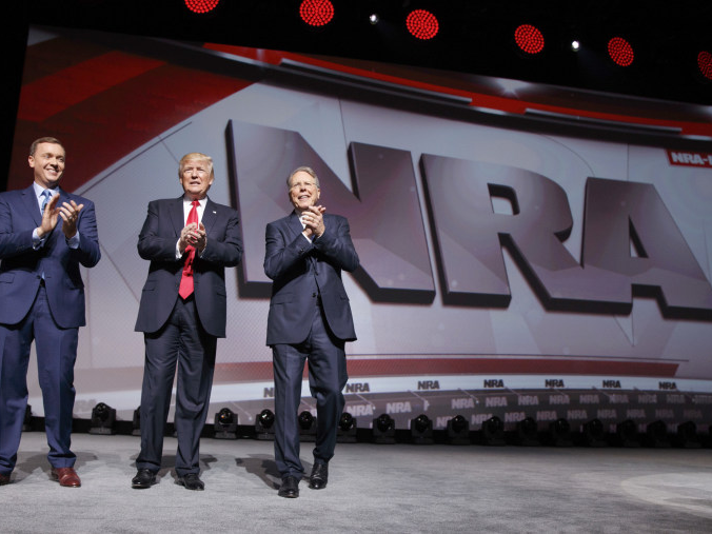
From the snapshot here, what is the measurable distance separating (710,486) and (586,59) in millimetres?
4234

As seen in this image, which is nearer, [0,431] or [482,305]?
[0,431]

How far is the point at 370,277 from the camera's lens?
5436mm

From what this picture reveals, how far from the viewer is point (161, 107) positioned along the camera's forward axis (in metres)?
5.23

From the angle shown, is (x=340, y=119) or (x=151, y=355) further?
(x=340, y=119)

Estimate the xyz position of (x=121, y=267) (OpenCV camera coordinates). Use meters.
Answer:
(-1.86, 0.00, 4.99)

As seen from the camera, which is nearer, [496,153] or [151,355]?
[151,355]

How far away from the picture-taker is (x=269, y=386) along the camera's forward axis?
5.10 meters

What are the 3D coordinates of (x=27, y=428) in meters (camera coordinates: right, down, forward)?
(-2.50, 1.23, 4.77)

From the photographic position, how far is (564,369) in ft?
18.7

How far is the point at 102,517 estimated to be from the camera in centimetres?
219

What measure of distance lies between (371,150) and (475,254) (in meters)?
1.34

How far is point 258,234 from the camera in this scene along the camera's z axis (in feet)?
17.2

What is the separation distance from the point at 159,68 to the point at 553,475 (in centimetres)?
432

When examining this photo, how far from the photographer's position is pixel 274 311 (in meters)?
3.04

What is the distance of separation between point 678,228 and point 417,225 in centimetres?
268

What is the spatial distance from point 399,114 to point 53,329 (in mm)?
3776

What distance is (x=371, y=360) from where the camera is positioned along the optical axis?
5311mm

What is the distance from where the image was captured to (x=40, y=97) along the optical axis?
503 cm

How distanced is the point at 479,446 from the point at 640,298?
216 centimetres

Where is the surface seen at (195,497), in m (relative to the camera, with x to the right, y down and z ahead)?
(-0.67, 0.96, 2.62)
